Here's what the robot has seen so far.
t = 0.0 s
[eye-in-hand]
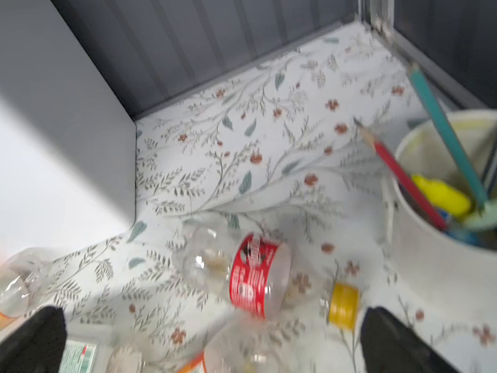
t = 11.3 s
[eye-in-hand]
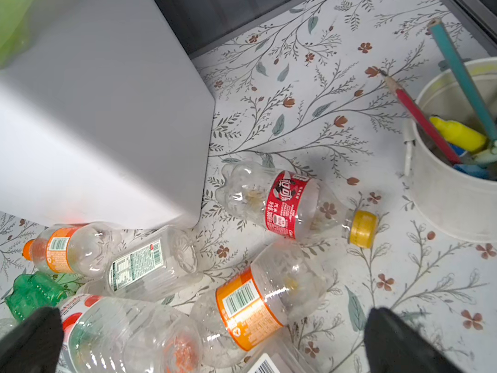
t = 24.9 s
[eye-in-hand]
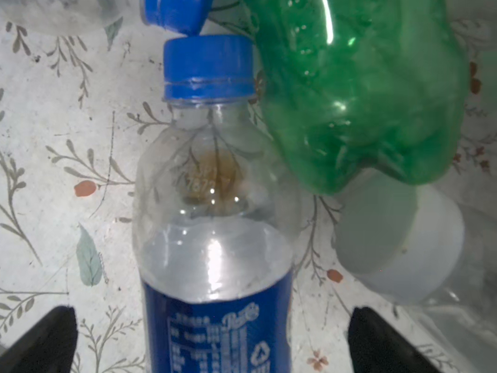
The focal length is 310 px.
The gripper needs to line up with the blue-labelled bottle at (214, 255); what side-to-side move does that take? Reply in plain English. Close to 1 millimetre to the right.
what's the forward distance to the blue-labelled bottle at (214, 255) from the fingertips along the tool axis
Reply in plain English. Approximately 6 millimetres.
